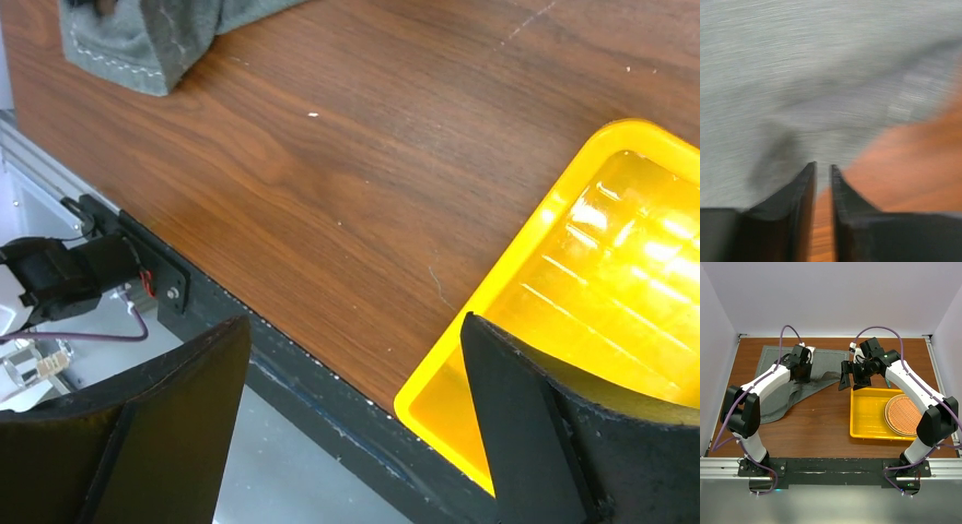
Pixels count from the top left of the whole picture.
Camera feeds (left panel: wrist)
Query: gripper pushed 40 millimeters where it points... still short of the tray located at [590, 262]? Reply YES or NO.
Result: YES
Query: left/right distance from the fingertips to the tray located at [590, 262]
(in millimeters) Roughly is fine. Tell me briefly.
Result: Estimate: 146 millimeters right.
Query: To grab the folded napkin located at [131, 44], do I steer left or right? Tell me briefly.
Result: Should be left.
